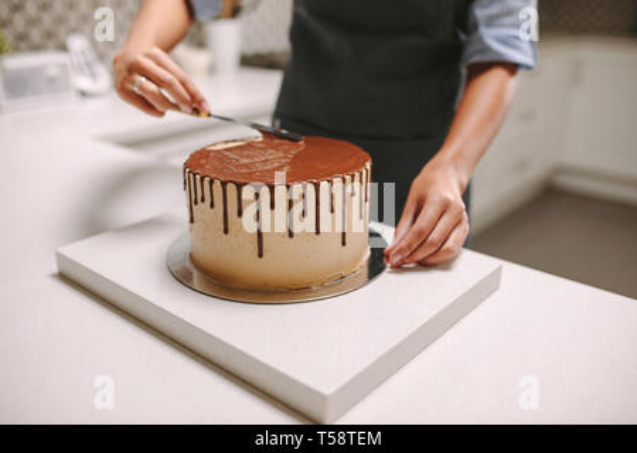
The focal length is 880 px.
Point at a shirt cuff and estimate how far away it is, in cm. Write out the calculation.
Position in the image: (500, 47)
Endpoints: (466, 44), (537, 51)
Size in pixels = sqrt((537 - 466)^2 + (51 - 44)^2) = 71 px
Actual size ≈ 9.6 cm
Depth = focal length * actual size / size in pixels = 880 * 9.6 / 71 = 119.0 cm
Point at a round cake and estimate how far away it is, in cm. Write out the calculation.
Position in the image: (278, 211)
Endpoints: (190, 214), (368, 207)
Size in pixels = sqrt((368 - 190)^2 + (214 - 207)^2) = 178 px
Actual size ≈ 19.3 cm
Depth = focal length * actual size / size in pixels = 880 * 19.3 / 178 = 95.4 cm
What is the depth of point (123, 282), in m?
0.965
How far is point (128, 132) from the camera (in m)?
1.723
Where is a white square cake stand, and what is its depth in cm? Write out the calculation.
Position in the image: (286, 333)
Endpoints: (61, 269), (448, 329)
Size in pixels = sqrt((448 - 61)^2 + (329 - 269)^2) = 392 px
Actual size ≈ 40.3 cm
Depth = focal length * actual size / size in pixels = 880 * 40.3 / 392 = 90.5 cm
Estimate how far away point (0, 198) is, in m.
1.263
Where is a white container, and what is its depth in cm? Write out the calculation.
Position in the image: (224, 44)
Endpoints: (221, 19), (228, 72)
Size in pixels = sqrt((228 - 221)^2 + (72 - 19)^2) = 53 px
Actual size ≈ 14.5 cm
Depth = focal length * actual size / size in pixels = 880 * 14.5 / 53 = 240.8 cm
